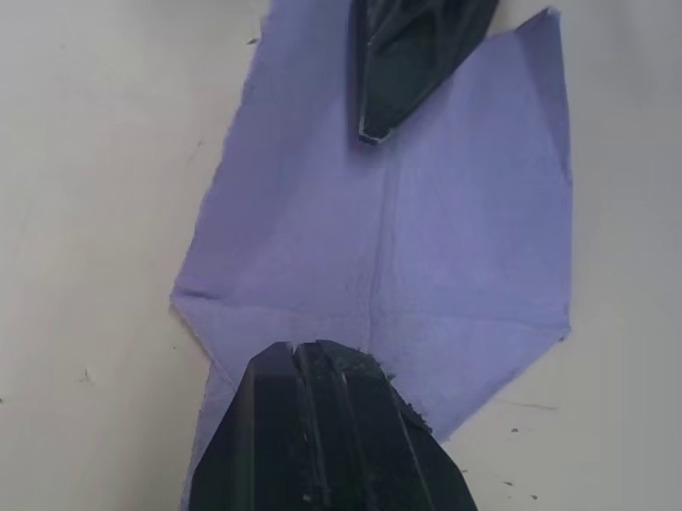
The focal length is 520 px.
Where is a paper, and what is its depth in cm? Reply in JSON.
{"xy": [414, 250], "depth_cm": 11.1}
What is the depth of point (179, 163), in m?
0.130
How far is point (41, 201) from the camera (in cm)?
13.2
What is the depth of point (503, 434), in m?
0.097
